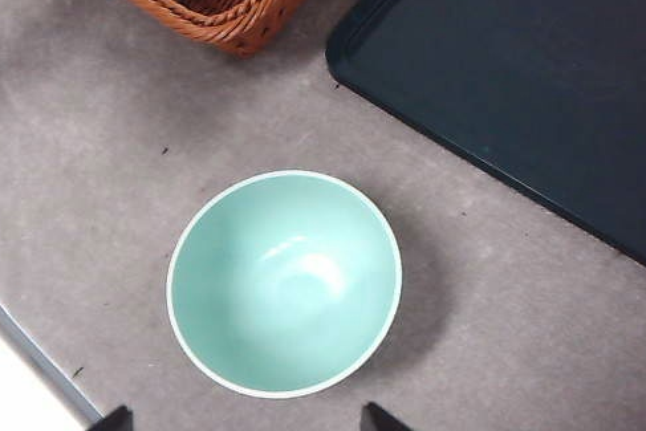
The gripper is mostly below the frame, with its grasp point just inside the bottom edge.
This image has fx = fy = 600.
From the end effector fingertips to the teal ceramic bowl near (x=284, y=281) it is 0.238 m.
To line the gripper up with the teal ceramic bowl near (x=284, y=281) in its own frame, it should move 0.024 m to the right and 0.058 m down.
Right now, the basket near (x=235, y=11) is 0.294 m from the gripper tips.
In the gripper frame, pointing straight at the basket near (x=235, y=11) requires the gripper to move up.
